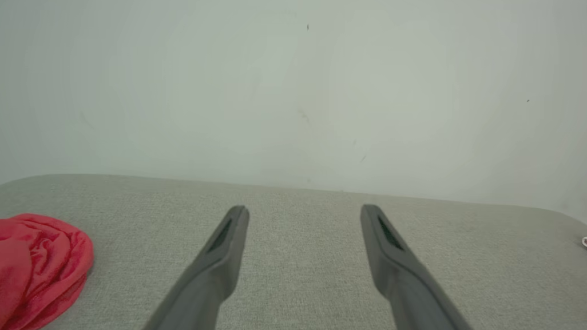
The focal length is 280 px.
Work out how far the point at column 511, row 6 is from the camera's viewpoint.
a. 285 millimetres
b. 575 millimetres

b

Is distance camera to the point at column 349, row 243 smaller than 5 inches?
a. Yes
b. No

b

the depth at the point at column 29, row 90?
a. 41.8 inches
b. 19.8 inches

b

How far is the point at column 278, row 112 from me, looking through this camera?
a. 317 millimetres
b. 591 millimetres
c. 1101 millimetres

b

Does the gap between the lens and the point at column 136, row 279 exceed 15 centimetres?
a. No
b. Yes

b

